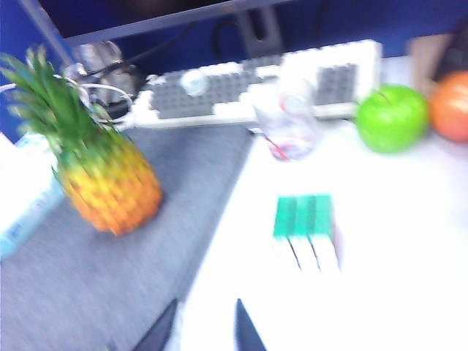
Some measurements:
<question>Is the cube at (x=307, y=227) to the gripper's left or to its right?</question>
<answer>right</answer>
<question>After going 0.096 m forward, am I still short of the cube at (x=307, y=227)?</question>
<answer>yes</answer>
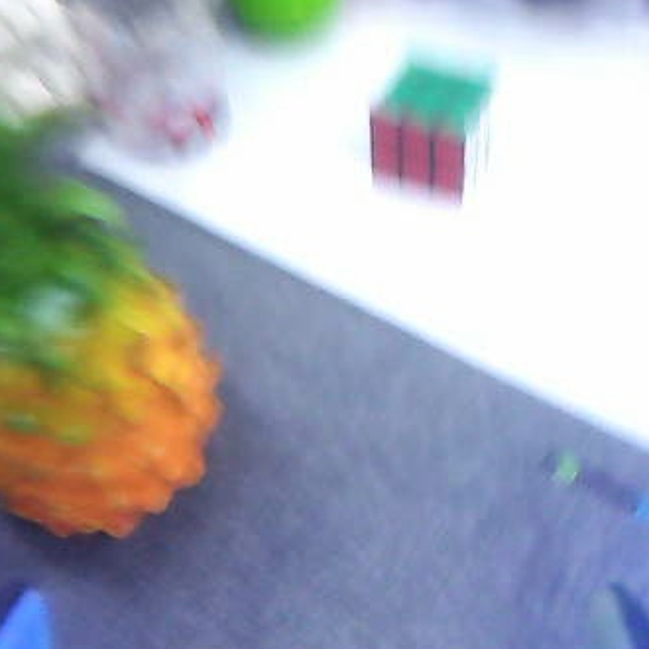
<question>Is the cube at (x=429, y=126) to the gripper's left or to its right?</question>
<answer>right</answer>
<question>After going 0.2 m forward, am I still short of the cube at (x=429, y=126)?</question>
<answer>yes</answer>
